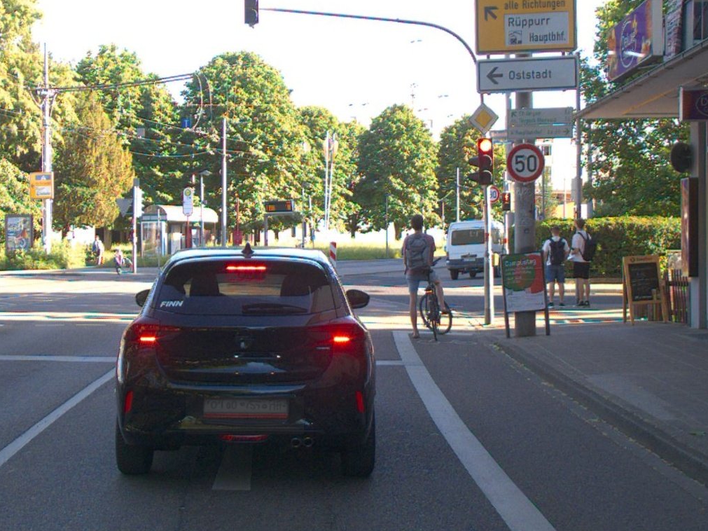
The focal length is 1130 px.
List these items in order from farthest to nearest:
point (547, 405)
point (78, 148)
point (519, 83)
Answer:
1. point (78, 148)
2. point (519, 83)
3. point (547, 405)

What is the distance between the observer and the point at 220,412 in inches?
269

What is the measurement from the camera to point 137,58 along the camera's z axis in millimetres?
76130

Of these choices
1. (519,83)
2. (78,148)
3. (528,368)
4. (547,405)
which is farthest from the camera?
(78,148)

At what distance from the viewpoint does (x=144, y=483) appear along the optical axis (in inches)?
272

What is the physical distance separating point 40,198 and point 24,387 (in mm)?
44716

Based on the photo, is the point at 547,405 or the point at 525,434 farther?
the point at 547,405

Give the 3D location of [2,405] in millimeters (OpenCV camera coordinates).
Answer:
(-3244, 1236, 10299)

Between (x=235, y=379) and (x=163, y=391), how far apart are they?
1.58 ft

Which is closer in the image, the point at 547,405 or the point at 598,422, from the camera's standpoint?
the point at 598,422

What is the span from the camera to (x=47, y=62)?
54.7 metres

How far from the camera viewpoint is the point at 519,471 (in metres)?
7.71

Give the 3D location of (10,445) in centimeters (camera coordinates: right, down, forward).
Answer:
(-251, 126, 818)

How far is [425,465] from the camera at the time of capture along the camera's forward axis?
7.81 metres

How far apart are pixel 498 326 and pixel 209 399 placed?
1409 centimetres

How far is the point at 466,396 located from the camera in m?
11.1

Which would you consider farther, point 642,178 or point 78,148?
point 78,148

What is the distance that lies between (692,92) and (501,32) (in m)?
4.26

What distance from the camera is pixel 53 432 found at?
883 centimetres

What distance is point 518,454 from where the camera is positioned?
27.3 ft

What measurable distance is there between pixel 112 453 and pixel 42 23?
185 feet

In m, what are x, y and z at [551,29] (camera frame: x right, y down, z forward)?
(3.04, -3.48, 17.58)

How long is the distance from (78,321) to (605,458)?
45.6 ft
